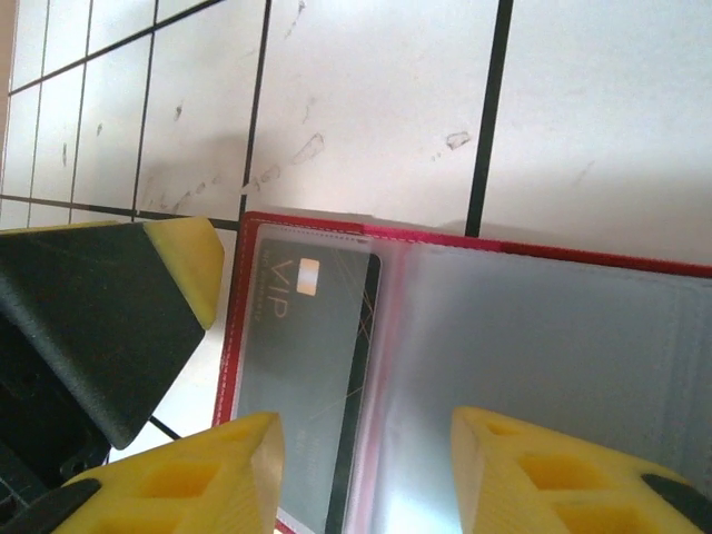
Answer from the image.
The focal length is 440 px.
Should the TCP slide left or right to align with the thin credit card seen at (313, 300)? left
The thin credit card: still ahead of the fingertips after they advance 9 centimetres in the direction they face? Yes or no? no
